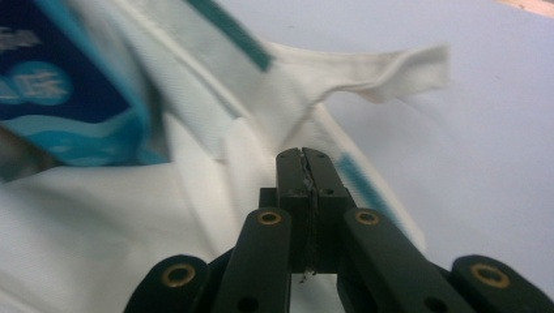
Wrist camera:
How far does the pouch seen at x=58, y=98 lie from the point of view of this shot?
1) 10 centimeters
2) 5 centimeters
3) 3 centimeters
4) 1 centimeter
1)
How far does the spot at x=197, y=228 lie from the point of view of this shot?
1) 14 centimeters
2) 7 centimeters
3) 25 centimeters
1)
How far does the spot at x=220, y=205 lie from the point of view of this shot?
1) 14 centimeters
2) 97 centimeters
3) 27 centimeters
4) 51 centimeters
1)
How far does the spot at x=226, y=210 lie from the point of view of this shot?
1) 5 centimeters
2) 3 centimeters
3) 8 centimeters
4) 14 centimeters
4)
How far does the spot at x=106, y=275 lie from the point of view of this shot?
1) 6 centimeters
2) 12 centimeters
2)
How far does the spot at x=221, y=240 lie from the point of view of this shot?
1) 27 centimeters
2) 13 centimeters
2)
